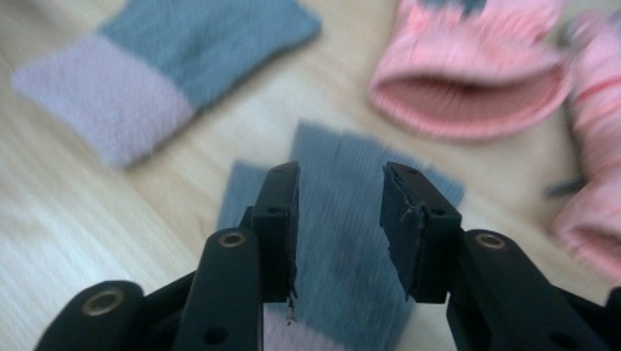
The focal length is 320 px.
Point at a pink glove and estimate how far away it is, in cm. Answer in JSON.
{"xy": [470, 79], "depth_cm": 15.2}
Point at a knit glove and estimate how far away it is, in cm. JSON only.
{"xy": [126, 84], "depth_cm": 16.9}
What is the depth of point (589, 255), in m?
0.163
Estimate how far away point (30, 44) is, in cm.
19.3
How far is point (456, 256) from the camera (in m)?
0.072
